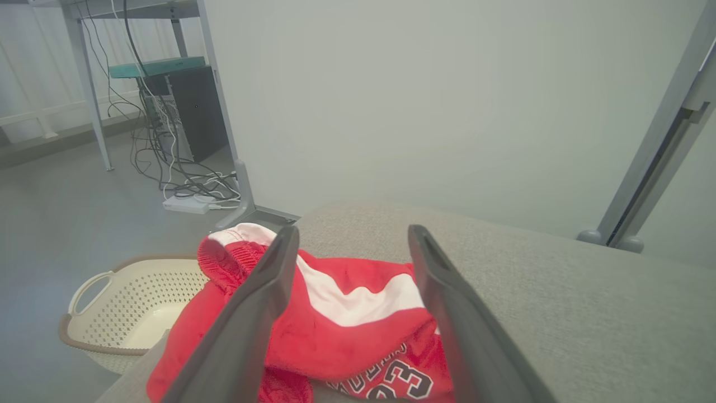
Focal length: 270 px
How far away from the viewer does the garment at pixel (346, 324) sit, in cm?
Answer: 20.3 cm
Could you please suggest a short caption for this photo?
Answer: Gripper above a rumpled garment
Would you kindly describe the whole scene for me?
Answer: A dark two-fingered gripper is positioned over a crumpled red and white garment on a grey surface, with a pale perforated basket beside it. Behind them stand plain light-coloured panels. In the background on the left, a dark box and a tangle of cables can be seen beneath a table.
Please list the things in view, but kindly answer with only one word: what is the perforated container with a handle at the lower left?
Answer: Basket
